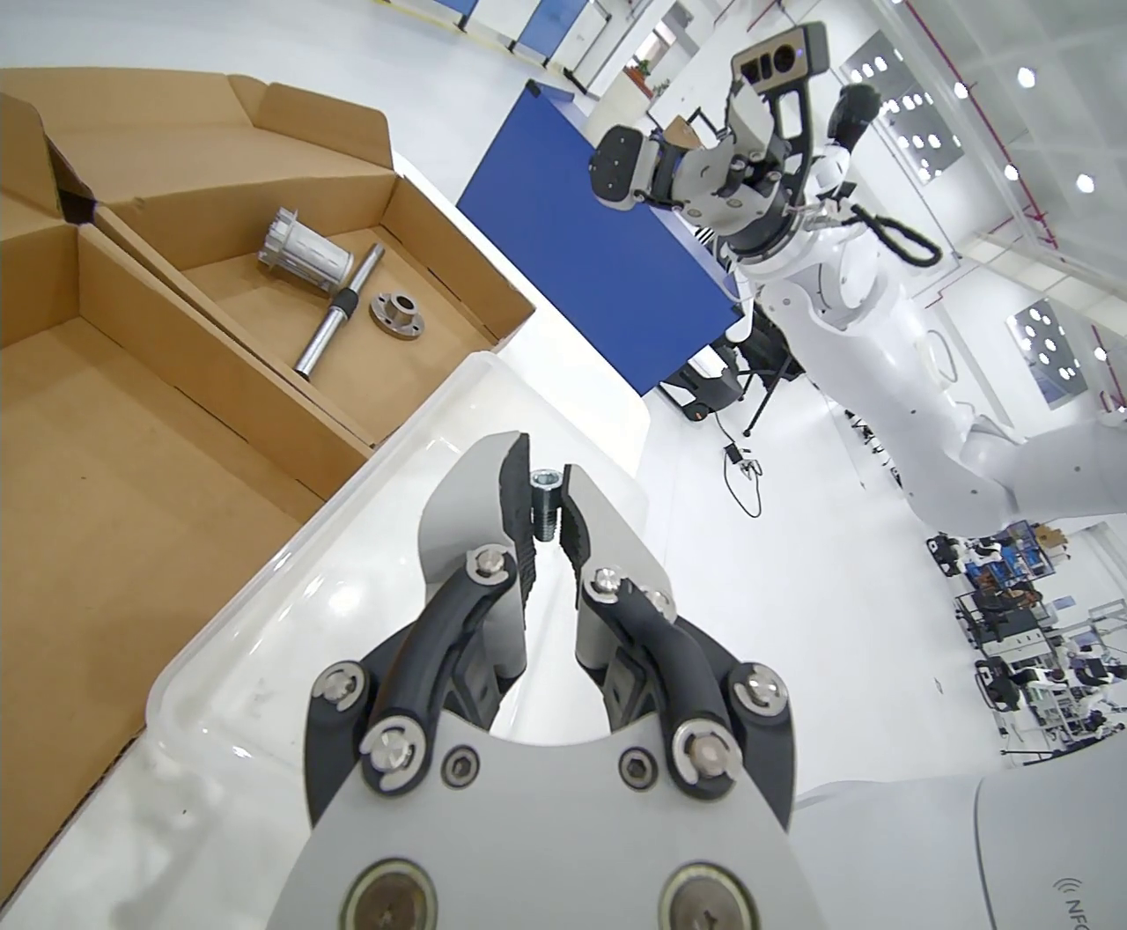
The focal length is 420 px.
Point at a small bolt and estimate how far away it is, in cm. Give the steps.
Position in the image: (547, 513)
Opposite edges: (546, 468), (546, 542)
Size in the image = 542 - 468 = 74 px
True size ~ 2.2 cm
Distance from the camera = focal length * true size / size in the image = 420 * 2.2 / 74 = 12.5 cm
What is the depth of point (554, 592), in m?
0.39
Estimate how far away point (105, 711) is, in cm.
16.7
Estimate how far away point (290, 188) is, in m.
0.34
